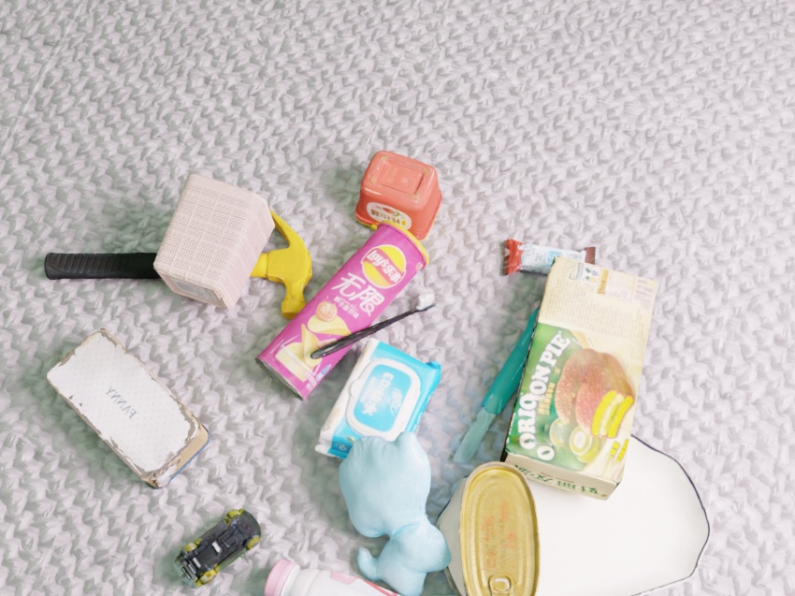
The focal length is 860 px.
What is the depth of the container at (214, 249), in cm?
91.8
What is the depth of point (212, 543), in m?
0.842
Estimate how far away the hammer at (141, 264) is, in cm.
97.5
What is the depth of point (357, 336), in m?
0.903
